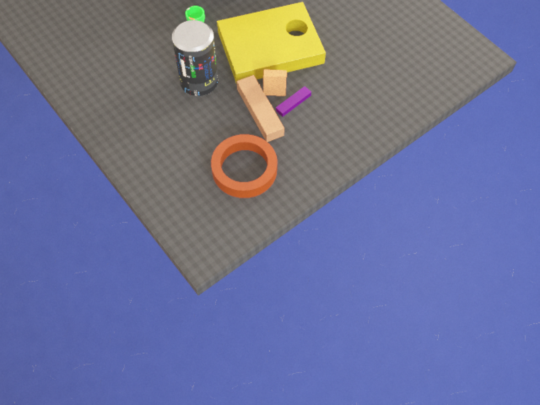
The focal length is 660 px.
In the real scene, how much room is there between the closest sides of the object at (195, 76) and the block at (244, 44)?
Approx. 2.8 centimeters.
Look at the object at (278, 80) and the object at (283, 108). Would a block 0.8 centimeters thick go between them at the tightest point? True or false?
True.
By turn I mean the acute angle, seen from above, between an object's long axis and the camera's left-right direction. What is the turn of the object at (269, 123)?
Approx. 65°.
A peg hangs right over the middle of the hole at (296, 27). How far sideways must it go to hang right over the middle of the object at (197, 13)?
Approx. 19.1 centimeters.
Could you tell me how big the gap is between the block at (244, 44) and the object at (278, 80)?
Approx. 2.4 centimeters.
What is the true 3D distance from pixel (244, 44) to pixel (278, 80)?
Approx. 10.9 centimeters.
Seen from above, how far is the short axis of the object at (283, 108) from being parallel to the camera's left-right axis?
Approx. 47°.
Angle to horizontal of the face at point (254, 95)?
Approx. 0°.
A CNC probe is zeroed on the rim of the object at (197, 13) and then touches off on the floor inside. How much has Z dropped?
Approx. 1.4 centimeters.
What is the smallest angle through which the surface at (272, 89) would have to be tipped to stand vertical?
Approx. 0°.
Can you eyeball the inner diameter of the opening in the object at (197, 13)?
Approx. 2.9 centimeters.
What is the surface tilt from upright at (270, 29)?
Approx. 90°.
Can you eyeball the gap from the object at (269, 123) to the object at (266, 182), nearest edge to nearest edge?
Approx. 1.1 centimeters.
